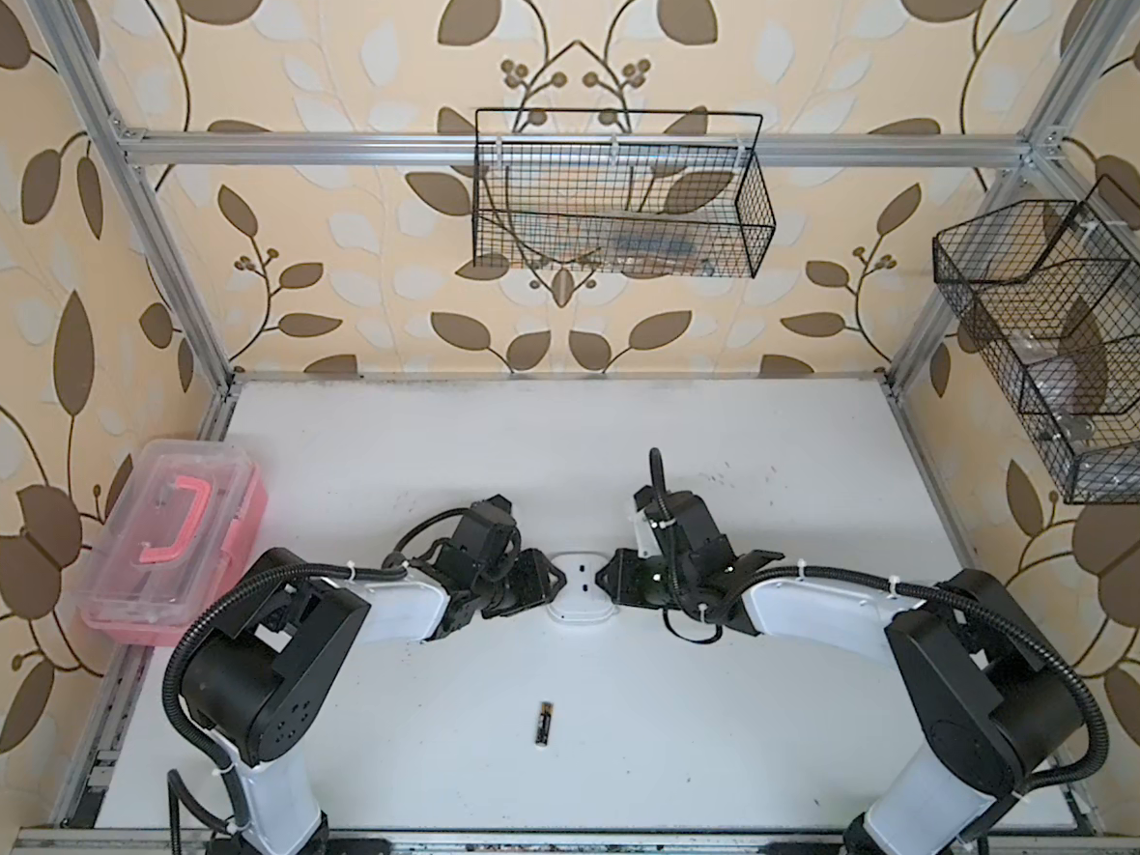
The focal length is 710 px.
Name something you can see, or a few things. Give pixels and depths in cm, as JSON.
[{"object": "black gold AA battery", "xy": [546, 721], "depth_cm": 85.3}, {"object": "pink clear plastic box", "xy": [188, 516], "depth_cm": 91.2}]
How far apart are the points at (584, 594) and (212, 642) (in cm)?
52.5
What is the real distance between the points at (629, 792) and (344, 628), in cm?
49.4
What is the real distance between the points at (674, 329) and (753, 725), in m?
0.629
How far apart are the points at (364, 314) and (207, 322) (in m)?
0.264
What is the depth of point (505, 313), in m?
1.158
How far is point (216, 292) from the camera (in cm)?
114.0
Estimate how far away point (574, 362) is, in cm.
124.4
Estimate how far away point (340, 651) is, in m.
0.512
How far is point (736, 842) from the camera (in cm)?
78.2
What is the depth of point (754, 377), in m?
1.259
